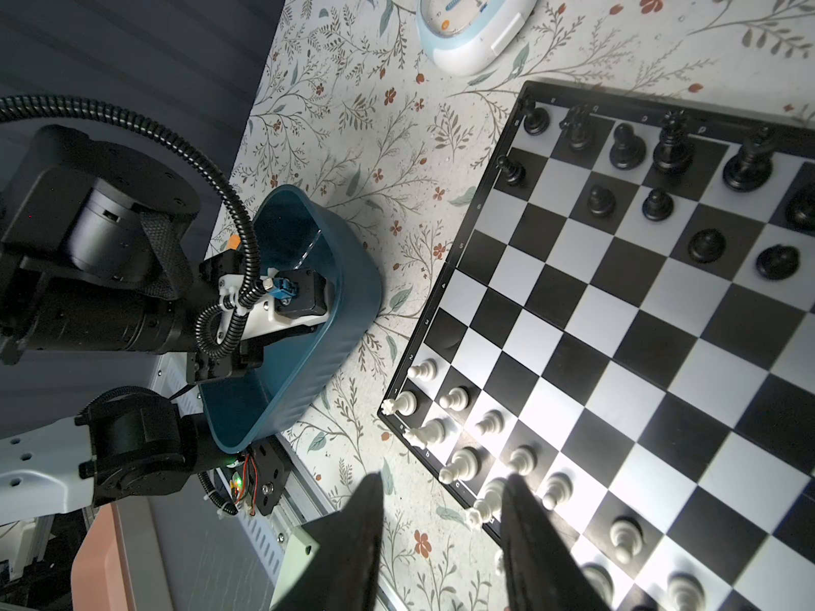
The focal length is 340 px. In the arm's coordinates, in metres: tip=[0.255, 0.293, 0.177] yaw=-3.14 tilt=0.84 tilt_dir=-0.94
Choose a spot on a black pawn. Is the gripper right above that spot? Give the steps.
Black pawn: at (778, 261)
Going straight down, the gripper lands at: (567, 419)
Gap right in the picture ≈ 0.105 m
Gap up in the picture ≈ 0.077 m
Picture right, in the arm's axes = (cos(yaw), sin(yaw)) = (cos(-3.14), sin(-3.14)) = (-1.000, -0.002)
Picture up, in the arm's axes = (-sin(yaw), cos(yaw)) = (0.002, -1.000)
Move = gap right × picture right + gap up × picture up = 0.105 × (-1.000, -0.002) + 0.077 × (0.002, -1.000) = (-0.105, -0.077) m
Goal = tip + move = (0.255, 0.293) + (-0.105, -0.077) = (0.150, 0.216) m
Distance to move = √((-0.105)² + (-0.077)²) = 0.130 m
Lined up (within 0.02 m)? 0.130 ≥ 0.02, so no
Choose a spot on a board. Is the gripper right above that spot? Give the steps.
Board: at (733, 404)
Going straight down, the gripper lands at: (567, 419)
Gap right in the picture ≈ 0.084 m
Gap up in the picture ≈ 0.014 m
Picture right, in the arm's axes = (cos(yaw), sin(yaw)) = (cos(-3.14), sin(-3.14)) = (-1.000, -0.002)
Picture up, in the arm's axes = (-sin(yaw), cos(yaw)) = (0.002, -1.000)
Move = gap right × picture right + gap up × picture up = 0.084 × (-1.000, -0.002) + 0.014 × (0.002, -1.000) = (-0.084, -0.014) m
Goal = tip + move = (0.255, 0.293) + (-0.084, -0.014) = (0.171, 0.279) m
Distance to move = √((-0.084)² + (-0.014)²) = 0.085 m
Lined up (within 0.02 m)? 0.085 ≥ 0.02, so no
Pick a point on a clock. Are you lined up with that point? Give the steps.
Clock: at (468, 30)
Going straight down, the gripper lands at: (567, 419)
Gap right in the picture ≈ -0.050 m
Gap up in the picture ≈ 0.272 m
Picture right, in the arm's axes = (cos(yaw), sin(yaw)) = (cos(-3.14), sin(-3.14)) = (-1.000, -0.002)
Picture up, in the arm's axes = (-sin(yaw), cos(yaw)) = (0.002, -1.000)
Move = gap right × picture right + gap up × picture up = -0.050 × (-1.000, -0.002) + 0.272 × (0.002, -1.000) = (0.051, -0.272) m
Goal = tip + move = (0.255, 0.293) + (0.051, -0.272) = (0.306, 0.021) m
Distance to move = √(0.051² + (-0.272)²) = 0.277 m
Lined up (within 0.02 m)? 0.277 ≥ 0.02, so no
